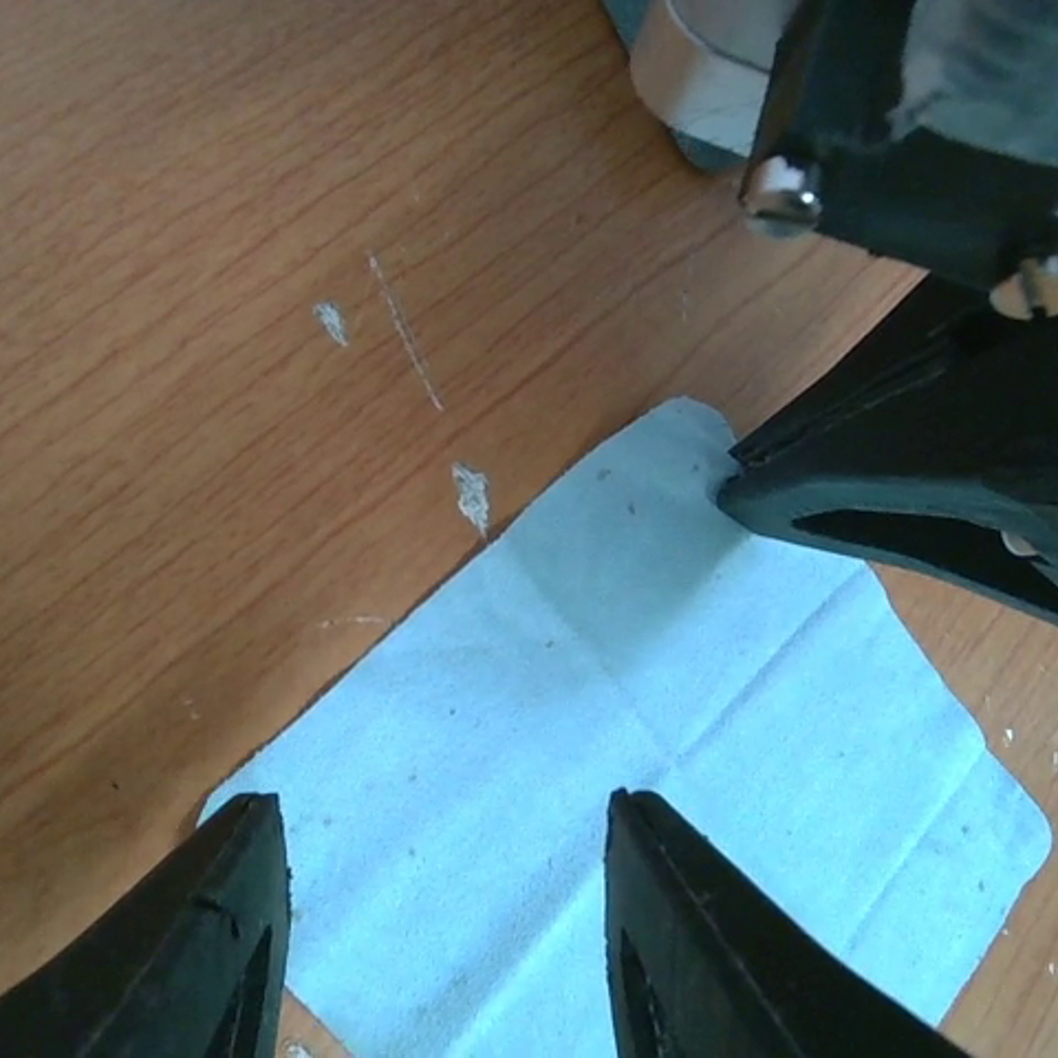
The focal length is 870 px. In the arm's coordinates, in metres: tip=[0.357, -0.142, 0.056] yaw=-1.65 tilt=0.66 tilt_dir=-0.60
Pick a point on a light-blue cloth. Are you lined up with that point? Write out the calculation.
Light-blue cloth: at (633, 644)
Spot straight below the gripper: (341, 784)
Error right in the picture ≈ 0.055 m
Error up in the picture ≈ 0.022 m
Picture right, in the arm's axes = (cos(yaw), sin(yaw)) = (cos(-1.65), sin(-1.65)) = (-0.079, -0.997)
Picture up, in the arm's axes = (-sin(yaw), cos(yaw)) = (0.997, -0.079)
Move = error right * picture right + error up * picture up = 0.055 * (-0.079, -0.997) + 0.022 * (0.997, -0.079) = (0.018, -0.057) m
New position = tip + move = (0.357, -0.142) + (0.018, -0.057) = (0.375, -0.199) m
Length of the move = sqrt(0.018^2 + (-0.057)^2) = 0.060 m
Lined up (within 0.02 m)? 0.060 >= 0.02, so no
